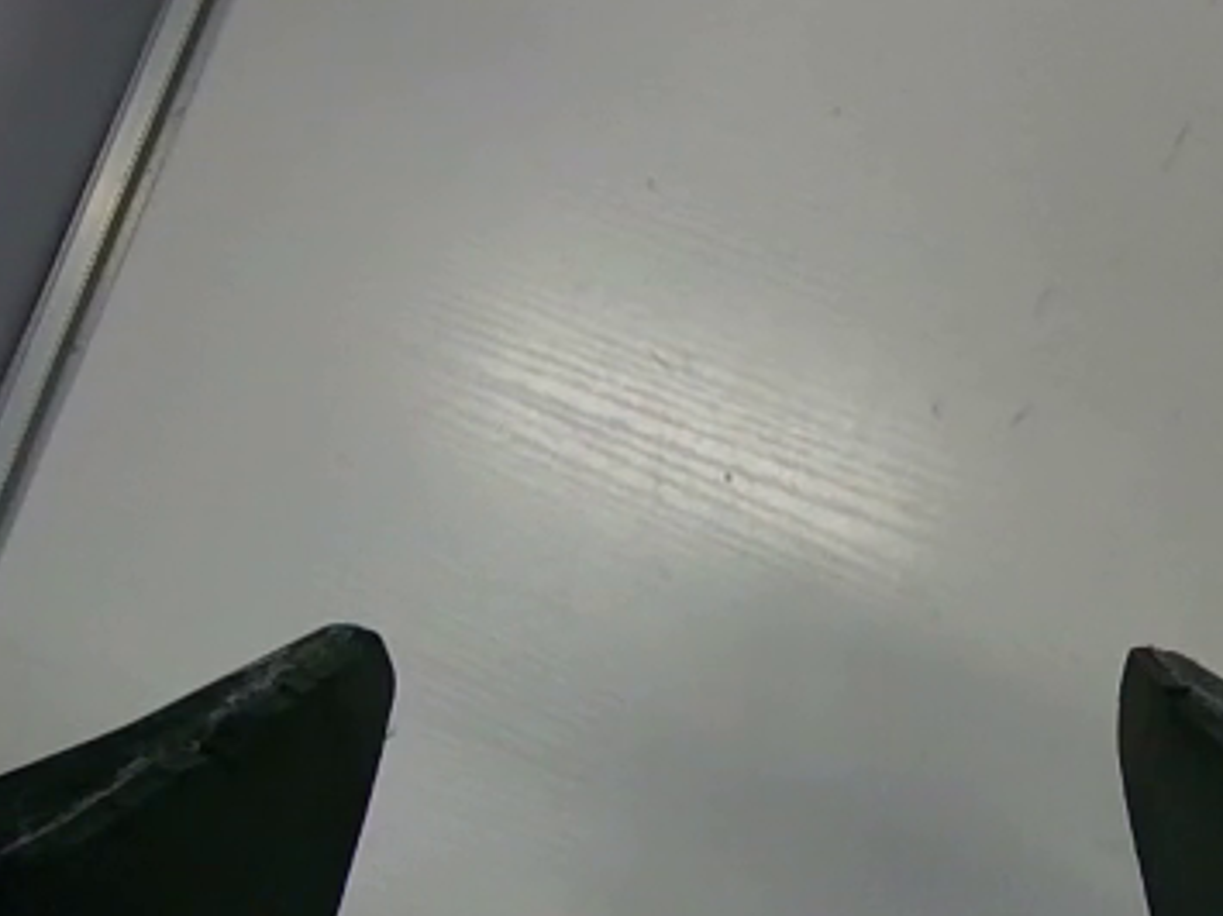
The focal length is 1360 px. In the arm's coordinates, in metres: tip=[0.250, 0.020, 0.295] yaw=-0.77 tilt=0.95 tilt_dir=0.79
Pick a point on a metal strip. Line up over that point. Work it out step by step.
Metal strip: pixel (98, 232)
Going straight down, the gripper lands at: (761, 634)
Gap right in the image ≈ -0.218 m
Gap up in the image ≈ 0.129 m
Image right, in the arm's axes = (cos(yaw), sin(yaw)) = (cos(-0.77), sin(-0.77)) = (0.718, -0.696)
Image up, in the arm's axes = (-sin(yaw), cos(yaw)) = (0.696, 0.718)
Move = gap right * image right + gap up * image up = -0.218 * (0.718, -0.696) + 0.129 * (0.696, 0.718) = (-0.067, 0.244) m
New position = tip + move = (0.250, 0.020) + (-0.067, 0.244) = (0.183, 0.264) m
Length of the move = sqrt((-0.067)^2 + 0.244^2) = 0.253 m
Already lined up (within 0.02 m)? 0.253 >= 0.02, so no
